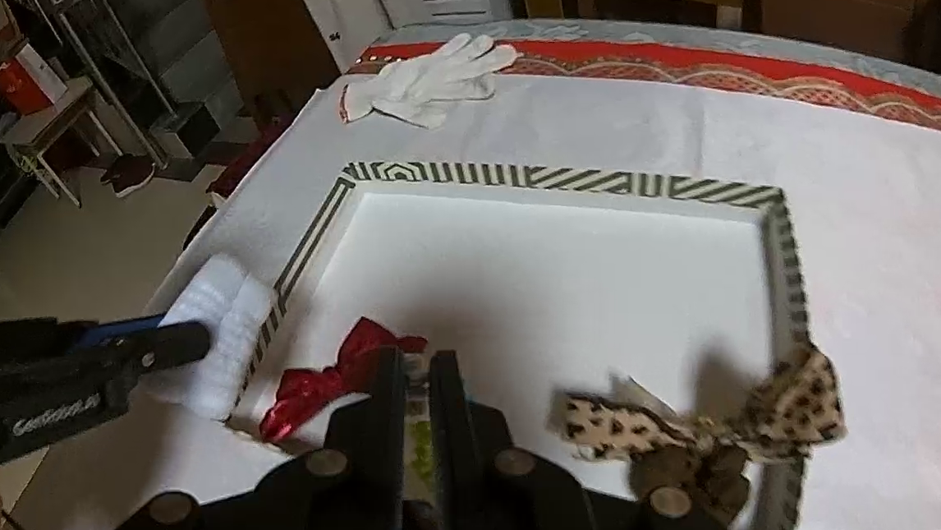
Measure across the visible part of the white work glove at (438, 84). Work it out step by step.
Real size ≈ 19.2 cm
Edge pixels: (349, 122), (516, 52)
Size in pixels = √((516 − 349)² + (122 − 52)²) = 181 px
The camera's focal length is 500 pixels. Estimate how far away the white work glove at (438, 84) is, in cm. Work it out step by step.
Depth = focal length × real size / size in pixels = 500 × 19.2 / 181 = 53.0 cm
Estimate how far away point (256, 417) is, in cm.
31.3
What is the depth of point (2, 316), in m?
1.904
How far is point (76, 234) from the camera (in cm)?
211.1
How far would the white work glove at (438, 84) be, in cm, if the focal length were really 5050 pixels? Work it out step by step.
Depth = focal length × real size / size in pixels = 5050 × 19.2 / 181 = 535.7 cm
